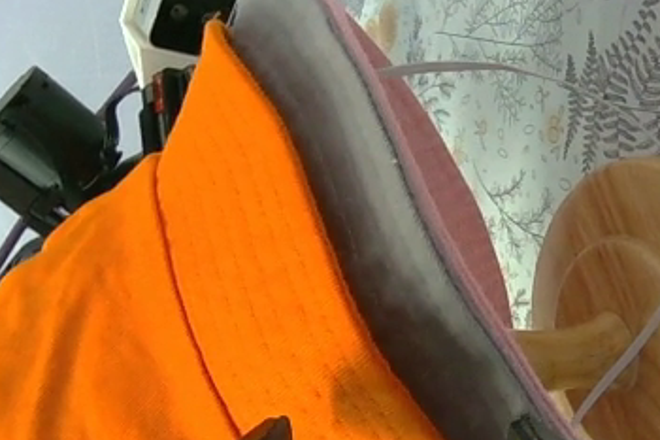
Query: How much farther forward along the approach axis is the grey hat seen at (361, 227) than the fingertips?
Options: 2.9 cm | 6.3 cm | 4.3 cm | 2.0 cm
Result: 4.3 cm
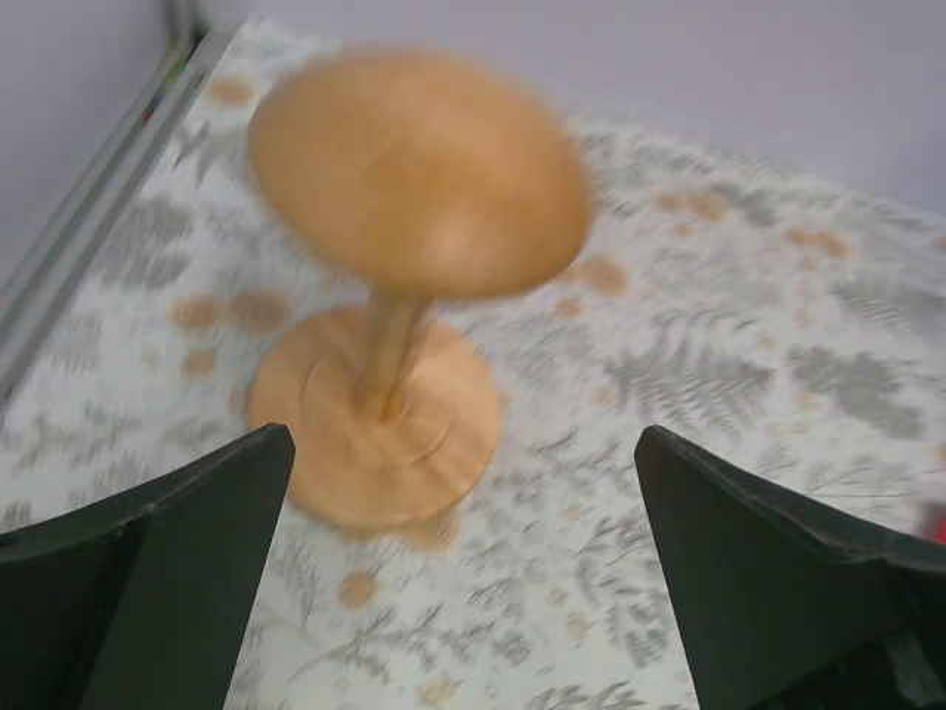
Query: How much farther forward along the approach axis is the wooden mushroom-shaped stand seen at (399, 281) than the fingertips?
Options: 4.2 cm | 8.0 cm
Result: 4.2 cm
